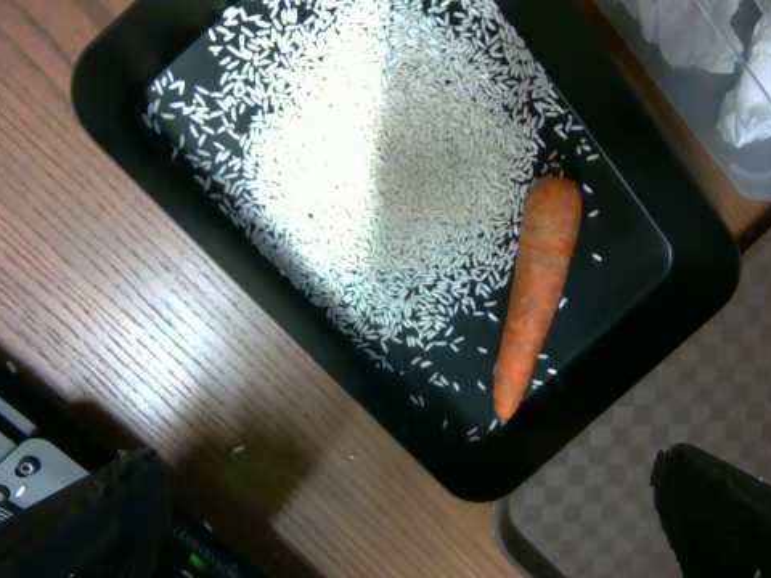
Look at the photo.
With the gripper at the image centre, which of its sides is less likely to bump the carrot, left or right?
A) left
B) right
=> A
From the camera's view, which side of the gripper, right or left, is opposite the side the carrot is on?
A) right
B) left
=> B
